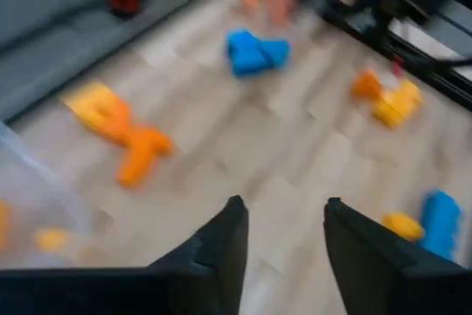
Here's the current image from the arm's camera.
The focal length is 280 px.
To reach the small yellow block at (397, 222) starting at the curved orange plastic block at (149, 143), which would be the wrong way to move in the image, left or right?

left

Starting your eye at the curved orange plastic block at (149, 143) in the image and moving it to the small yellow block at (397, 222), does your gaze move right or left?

right

